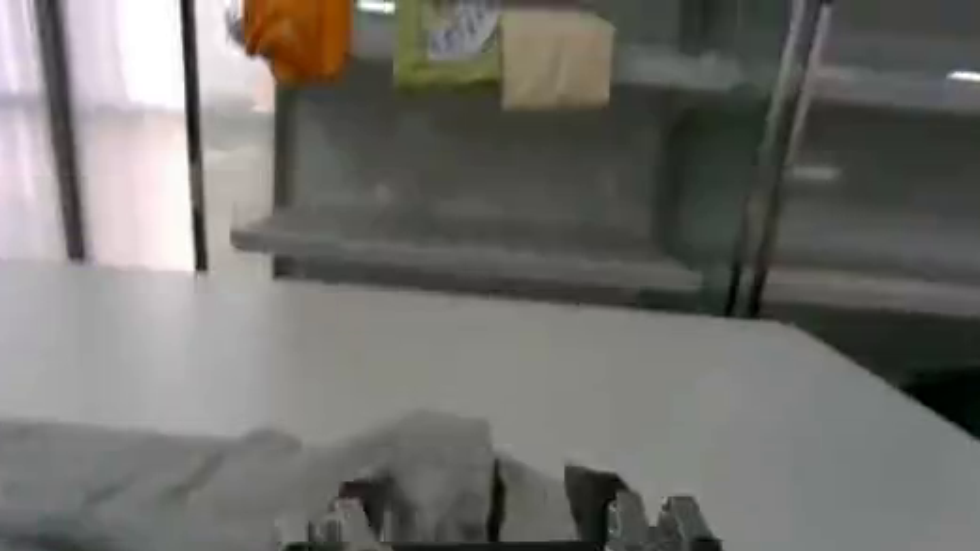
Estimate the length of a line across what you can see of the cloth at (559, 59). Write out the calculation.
True size ≈ 18.8 cm
Edge pixels: (503, 59), (612, 59)
Size in the image = 612 − 503 = 109 px
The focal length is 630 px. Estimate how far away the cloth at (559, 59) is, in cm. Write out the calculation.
Depth = focal length × true size / size in the image = 630 × 18.8 / 109 = 108.7 cm
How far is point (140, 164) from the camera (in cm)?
173.9
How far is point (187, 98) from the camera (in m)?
1.009
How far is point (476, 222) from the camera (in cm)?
144.9
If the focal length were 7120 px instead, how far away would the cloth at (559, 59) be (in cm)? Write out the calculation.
Depth = focal length × true size / size in the image = 7120 × 18.8 / 109 = 1228.0 cm
